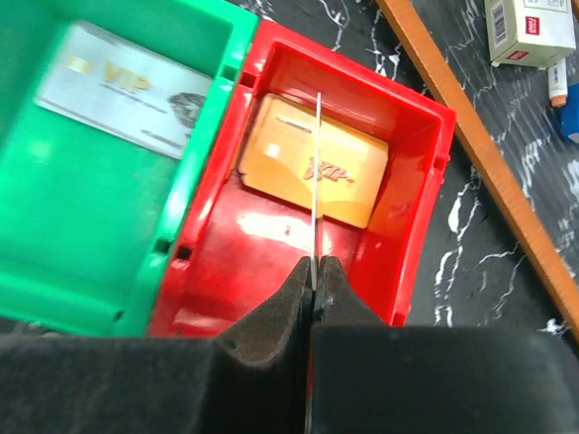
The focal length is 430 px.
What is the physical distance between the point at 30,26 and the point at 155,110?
0.072m

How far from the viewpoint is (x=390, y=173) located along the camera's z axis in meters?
0.283

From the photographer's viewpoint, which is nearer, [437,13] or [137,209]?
[137,209]

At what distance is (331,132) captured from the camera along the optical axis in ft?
0.921

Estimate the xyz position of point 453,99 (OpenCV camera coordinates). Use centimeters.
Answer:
(11.9, -8.5, 29.8)

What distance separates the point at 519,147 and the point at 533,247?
0.276 ft

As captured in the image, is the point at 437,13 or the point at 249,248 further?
the point at 437,13

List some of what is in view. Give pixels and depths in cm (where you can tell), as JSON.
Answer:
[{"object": "wooden rack", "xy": [485, 161], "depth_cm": 29.9}, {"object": "orange card", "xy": [353, 177], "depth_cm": 28.2}, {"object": "thin card", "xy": [317, 140]}, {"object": "green bin", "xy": [18, 201], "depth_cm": 26.0}, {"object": "silvery card", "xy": [122, 86], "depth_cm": 27.0}, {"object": "white box", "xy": [529, 18], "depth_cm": 28.1}]

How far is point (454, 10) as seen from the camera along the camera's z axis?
32.4 cm

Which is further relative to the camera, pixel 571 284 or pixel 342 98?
pixel 571 284

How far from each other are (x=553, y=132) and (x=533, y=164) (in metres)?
0.034

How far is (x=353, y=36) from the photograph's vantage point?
0.311m

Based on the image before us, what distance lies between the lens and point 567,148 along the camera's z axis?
1.103 feet

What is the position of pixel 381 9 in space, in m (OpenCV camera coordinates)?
(0.066, -0.149, 0.299)

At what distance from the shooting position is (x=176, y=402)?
0.104 feet

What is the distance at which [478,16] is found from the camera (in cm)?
32.7

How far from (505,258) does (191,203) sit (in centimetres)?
24.8

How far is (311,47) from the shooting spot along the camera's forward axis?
0.719 feet
